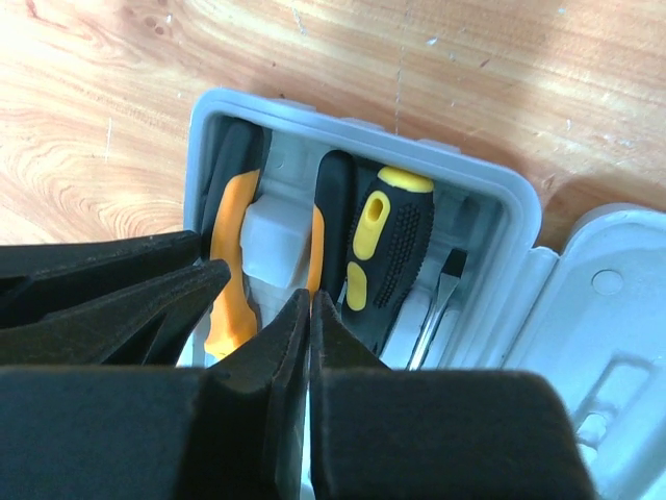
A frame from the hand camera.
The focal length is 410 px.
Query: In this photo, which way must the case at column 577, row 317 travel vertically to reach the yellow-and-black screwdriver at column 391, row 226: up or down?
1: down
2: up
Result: 2
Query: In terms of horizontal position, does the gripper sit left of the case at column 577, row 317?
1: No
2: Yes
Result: 2
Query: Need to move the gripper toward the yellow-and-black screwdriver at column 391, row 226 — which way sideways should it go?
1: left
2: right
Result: 2
